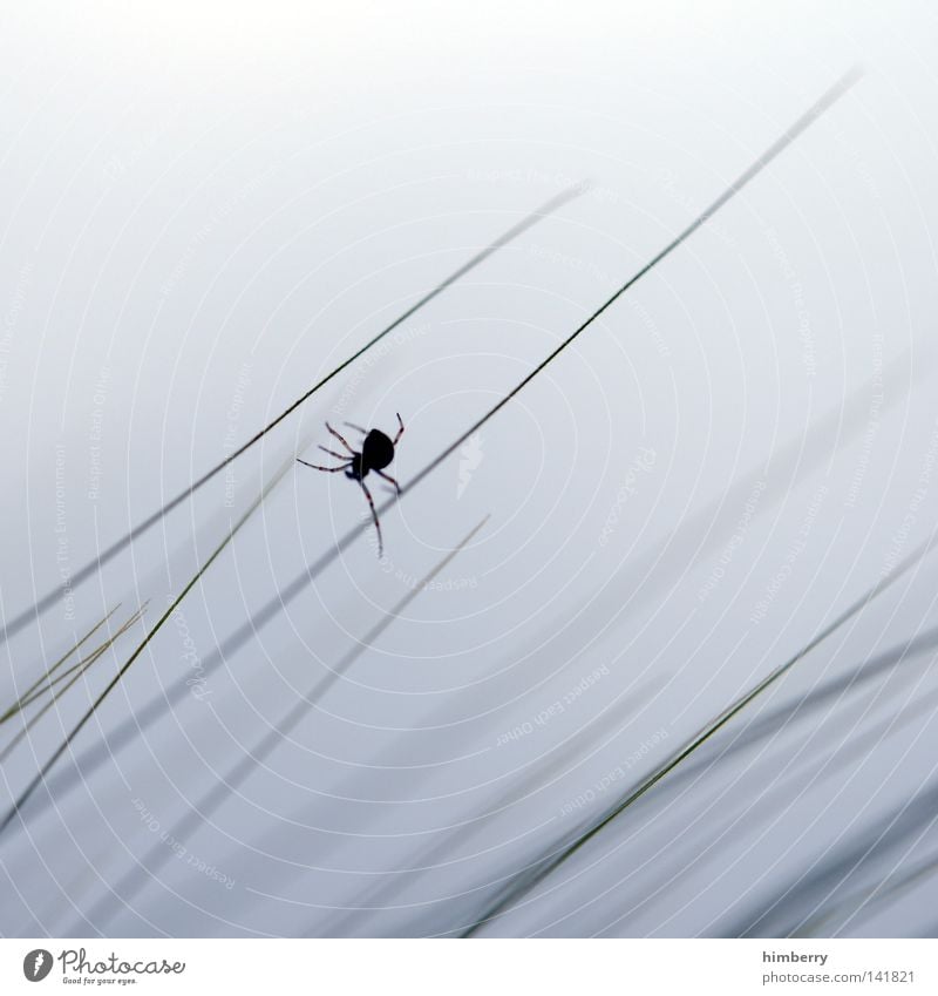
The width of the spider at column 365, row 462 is 0.01 m.
